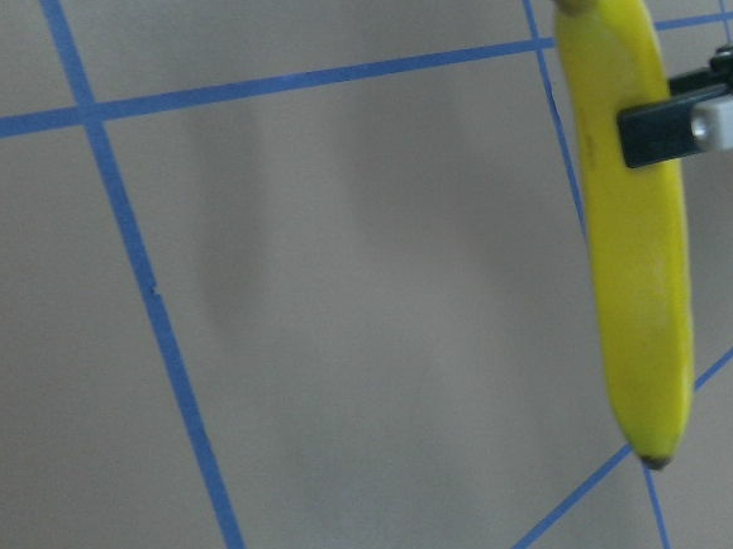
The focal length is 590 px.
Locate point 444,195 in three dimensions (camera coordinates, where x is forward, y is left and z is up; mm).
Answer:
(465, -63, 63)

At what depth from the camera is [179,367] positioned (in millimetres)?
341

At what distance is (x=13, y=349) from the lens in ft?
0.977

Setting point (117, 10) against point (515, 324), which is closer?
point (117, 10)

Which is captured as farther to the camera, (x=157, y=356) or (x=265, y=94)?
(x=265, y=94)

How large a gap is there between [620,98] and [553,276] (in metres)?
0.327

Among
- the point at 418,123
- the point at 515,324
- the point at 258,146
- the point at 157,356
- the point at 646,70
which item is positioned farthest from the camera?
the point at 515,324

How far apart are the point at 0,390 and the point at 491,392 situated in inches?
13.34

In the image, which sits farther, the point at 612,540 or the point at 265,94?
the point at 612,540

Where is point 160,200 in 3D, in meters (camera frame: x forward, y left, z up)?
(0.342, 0.119, 0.043)

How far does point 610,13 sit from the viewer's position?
0.694 ft

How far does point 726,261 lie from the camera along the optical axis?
2.346 ft

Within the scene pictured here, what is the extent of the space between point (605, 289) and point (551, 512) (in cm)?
33.3

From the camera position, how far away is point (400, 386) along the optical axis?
428mm

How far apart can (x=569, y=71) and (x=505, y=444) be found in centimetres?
33.7

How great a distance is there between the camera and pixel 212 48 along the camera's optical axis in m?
0.366

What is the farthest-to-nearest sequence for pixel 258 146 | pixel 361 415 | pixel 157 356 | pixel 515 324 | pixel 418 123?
pixel 515 324 > pixel 418 123 > pixel 361 415 > pixel 258 146 > pixel 157 356

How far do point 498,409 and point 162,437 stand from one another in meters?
0.266

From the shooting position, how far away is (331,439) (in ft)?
1.290

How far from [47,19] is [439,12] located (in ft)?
0.956

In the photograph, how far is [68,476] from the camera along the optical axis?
30.8 centimetres

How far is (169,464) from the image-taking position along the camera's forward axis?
33.5 cm

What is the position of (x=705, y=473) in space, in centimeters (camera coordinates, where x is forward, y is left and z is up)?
(65.0, -38.0, -22.4)
